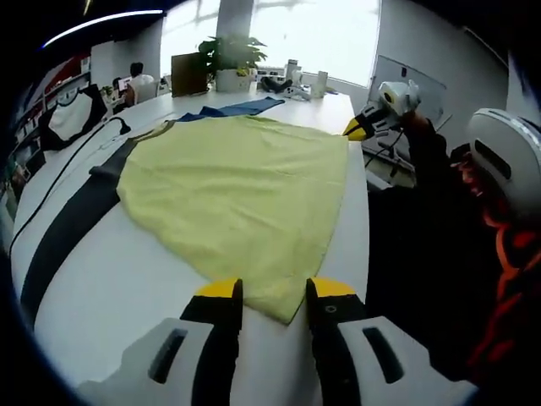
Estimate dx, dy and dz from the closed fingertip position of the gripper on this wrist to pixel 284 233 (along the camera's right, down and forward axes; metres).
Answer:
(0.009, -0.021, 0.033)

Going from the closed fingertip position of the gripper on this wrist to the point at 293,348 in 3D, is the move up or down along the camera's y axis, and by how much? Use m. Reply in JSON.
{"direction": "down", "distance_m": 0.047}

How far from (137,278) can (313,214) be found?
17.9 cm

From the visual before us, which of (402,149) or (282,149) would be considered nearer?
(282,149)

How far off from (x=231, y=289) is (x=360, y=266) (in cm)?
11.2

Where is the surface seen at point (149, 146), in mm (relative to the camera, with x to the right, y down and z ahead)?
(-242, -102, 262)

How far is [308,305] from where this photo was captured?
10.6 cm

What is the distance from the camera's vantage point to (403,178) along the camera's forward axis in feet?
5.348

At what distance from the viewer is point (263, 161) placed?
0.246 meters

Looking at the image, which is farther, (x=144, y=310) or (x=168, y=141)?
(x=168, y=141)

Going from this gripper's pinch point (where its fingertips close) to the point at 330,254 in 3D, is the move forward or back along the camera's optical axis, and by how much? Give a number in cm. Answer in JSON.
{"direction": "forward", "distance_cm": 2.2}

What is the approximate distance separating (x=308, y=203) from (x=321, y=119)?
39.2 centimetres

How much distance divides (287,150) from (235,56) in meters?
0.794

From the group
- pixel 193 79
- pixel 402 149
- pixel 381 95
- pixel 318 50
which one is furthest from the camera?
pixel 318 50

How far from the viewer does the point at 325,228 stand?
16.7 cm

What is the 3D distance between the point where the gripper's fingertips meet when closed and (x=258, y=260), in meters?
0.016

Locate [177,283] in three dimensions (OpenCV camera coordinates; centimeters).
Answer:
(-7.6, 6.4, 11.0)

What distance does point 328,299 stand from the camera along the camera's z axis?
84 mm

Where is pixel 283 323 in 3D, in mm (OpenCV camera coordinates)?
(5, 84, 100)

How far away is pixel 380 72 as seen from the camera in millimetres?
1290

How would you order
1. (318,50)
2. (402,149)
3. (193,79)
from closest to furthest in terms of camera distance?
(193,79) → (402,149) → (318,50)

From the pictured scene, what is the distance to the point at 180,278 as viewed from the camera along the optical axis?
0.114 metres

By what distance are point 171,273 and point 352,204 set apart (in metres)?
0.202

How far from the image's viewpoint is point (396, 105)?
24.0 centimetres

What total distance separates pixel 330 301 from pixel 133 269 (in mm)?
155

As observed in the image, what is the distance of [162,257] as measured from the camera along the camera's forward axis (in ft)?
0.404

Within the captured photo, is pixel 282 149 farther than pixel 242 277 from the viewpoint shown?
Yes
